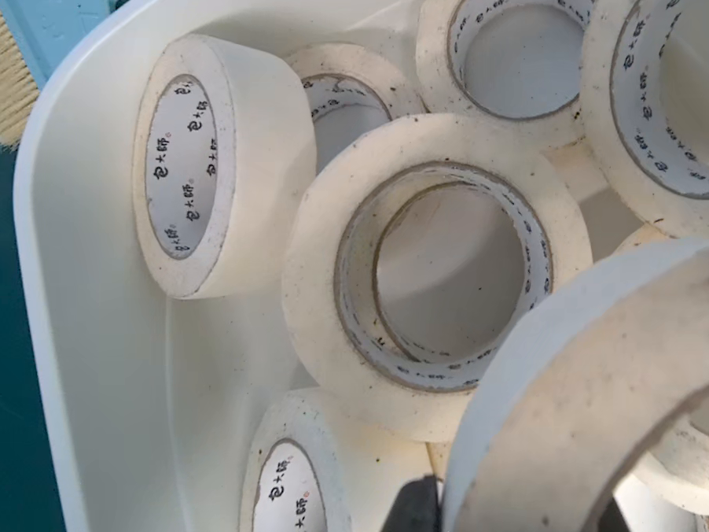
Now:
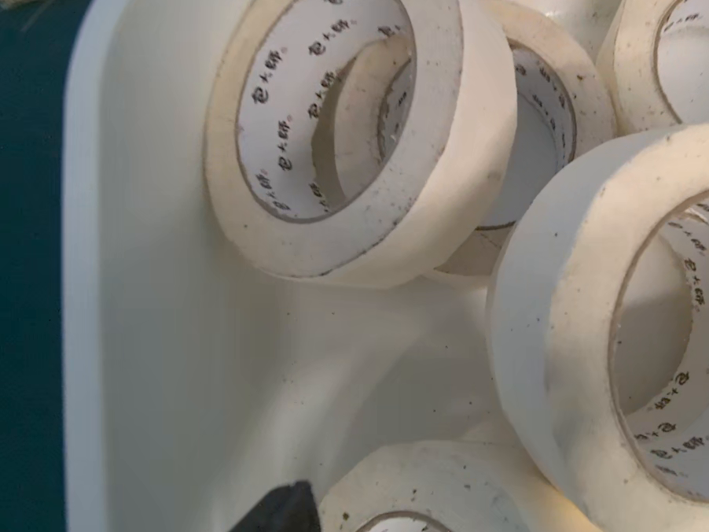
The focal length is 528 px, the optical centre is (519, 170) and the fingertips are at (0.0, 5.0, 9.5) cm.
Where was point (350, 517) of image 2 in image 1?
[262, 451]
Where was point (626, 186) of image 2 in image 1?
[325, 188]
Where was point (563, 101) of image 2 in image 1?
[386, 111]
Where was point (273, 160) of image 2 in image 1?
[181, 216]
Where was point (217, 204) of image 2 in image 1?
[145, 255]
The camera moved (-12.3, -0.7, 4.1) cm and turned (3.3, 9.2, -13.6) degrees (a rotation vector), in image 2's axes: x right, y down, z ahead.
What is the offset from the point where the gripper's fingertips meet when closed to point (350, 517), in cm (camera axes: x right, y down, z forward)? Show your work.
In image 1: (262, 451)
Lens distortion: small
Corrected for the turn = (262, 451) rotated by (-3.3, -9.2, 13.6) degrees = (62, 435)
Parallax in x = 62 − 350 = -288 px
Pixels from centre = 62 − 519 = -457 px
Depth = (focal length × move right − pixels from centre × move ahead) / parallax = (528 × (-12.3) − (-457) × 4.1) / (-288) = (-6494.4 − (-1873.7)) / (-288) = -4620.7 / (-288) = 16.0 cm
Right of the camera ≈ -5.1 cm
Down from the camera ≈ 9.8 cm
Offset = (right, down, depth) − fingertips = (-5.1, 9.8, 16.0) − (0.0, 5.0, 9.5) = (-5.1, 4.8, 6.5) cm
Would closing now pinch that exact spot? no
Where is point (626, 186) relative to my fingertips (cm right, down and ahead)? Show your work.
In image 1: (325, 188)
Lens distortion: small
Corrected for the turn = (325, 188) rotated by (-3.3, -9.2, 13.6) degrees = (220, 160)
Parallax in x = 220 − 626 = -406 px
Pixels from centre = 220 − 519 = -299 px
Depth = (focal length × move right − pixels from centre × move ahead) / parallax = (528 × (-12.3) − (-299) × 4.1) / (-406) = (-6494.4 − (-1225.9)) / (-406) = -5268.5 / (-406) = 13.0 cm
Right of the camera = (x − centre x) × depth / focal length = (626 − 519) × 13.0 / 528 = 2.6 cm
Down from the camera = (y − centre y) × depth / focal length = (186 − 170) × 13.0 / 528 = 0.4 cm
Offset = (right, down, depth) − fingertips = (2.6, 0.4, 13.0) − (0.0, 5.0, 9.5) = (2.6, -4.6, 3.5) cm
Would closing now pinch that exact spot? no
